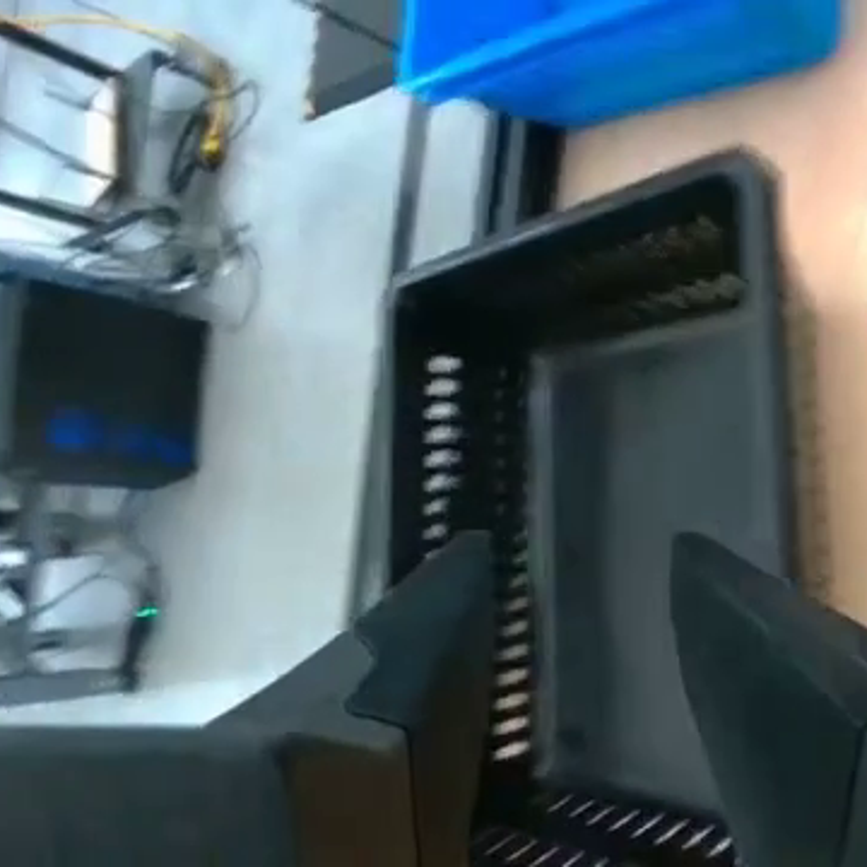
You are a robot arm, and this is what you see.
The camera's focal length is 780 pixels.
Operator: If this photo were mirrored left to right, would the part of the askew black basket at pixel (591, 437) end up on the left half?
Robot: Yes.
Operator: Which side of the frame, right or left, is free of the askew black basket at pixel (591, 437)?
Robot: Left.
Operator: Would tapping the blue basket at pixel (564, 61) from the right move it closer to the middle of the image?
Robot: Yes.
